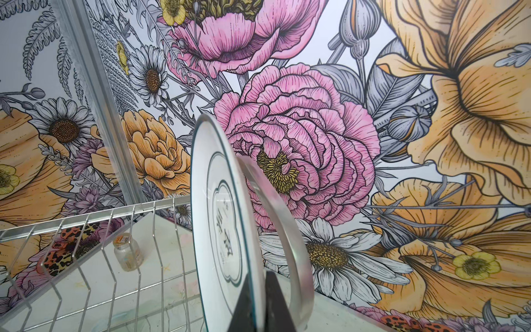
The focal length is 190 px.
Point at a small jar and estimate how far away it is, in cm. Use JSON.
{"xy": [124, 250], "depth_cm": 44.7}
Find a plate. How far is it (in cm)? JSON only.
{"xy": [225, 235], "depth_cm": 15.8}
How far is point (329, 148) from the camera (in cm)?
32.7
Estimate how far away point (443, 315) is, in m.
0.39
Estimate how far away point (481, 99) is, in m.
0.23
